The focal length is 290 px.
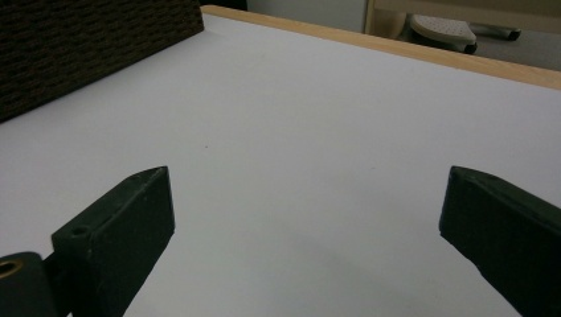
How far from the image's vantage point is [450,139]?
0.274 meters

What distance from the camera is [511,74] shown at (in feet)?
1.230

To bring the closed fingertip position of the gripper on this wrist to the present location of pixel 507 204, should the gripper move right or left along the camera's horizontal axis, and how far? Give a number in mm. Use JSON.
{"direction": "right", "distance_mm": 48}

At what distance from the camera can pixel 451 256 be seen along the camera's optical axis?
19.3cm

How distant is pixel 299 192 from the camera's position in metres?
0.244

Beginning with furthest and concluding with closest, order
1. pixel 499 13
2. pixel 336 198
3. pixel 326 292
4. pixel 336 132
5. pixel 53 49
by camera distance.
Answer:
pixel 499 13 > pixel 53 49 > pixel 336 132 > pixel 336 198 > pixel 326 292

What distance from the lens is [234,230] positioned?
0.221 m

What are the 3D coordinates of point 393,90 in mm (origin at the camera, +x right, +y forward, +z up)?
(135, 341, 81)

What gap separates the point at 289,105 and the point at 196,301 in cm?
22.6

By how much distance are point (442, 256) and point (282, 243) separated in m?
0.110

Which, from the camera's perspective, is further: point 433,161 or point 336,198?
point 433,161

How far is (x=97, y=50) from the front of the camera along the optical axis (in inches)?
15.67

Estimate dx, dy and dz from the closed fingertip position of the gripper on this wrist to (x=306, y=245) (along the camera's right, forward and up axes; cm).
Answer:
(1.0, 9.6, -5.6)

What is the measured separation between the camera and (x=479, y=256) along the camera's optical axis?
0.262 ft

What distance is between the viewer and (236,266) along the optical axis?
20.1cm

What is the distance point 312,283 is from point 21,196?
27.5cm

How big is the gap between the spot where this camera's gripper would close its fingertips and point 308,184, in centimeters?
13.9

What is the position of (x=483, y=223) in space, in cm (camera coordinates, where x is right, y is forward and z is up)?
(5.6, 7.8, -1.8)

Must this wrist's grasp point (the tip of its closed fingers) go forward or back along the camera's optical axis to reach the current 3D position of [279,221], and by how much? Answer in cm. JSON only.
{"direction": "forward", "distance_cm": 11.2}

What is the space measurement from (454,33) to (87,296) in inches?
74.28

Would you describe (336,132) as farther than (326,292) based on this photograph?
Yes

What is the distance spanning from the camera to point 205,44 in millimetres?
482

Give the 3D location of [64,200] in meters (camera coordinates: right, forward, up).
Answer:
(-0.194, 0.256, -0.038)

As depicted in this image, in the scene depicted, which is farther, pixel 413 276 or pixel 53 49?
pixel 53 49

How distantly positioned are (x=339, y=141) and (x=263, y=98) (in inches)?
4.61

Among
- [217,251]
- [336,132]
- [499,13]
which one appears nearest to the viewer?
[217,251]

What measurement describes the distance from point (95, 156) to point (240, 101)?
16.7cm
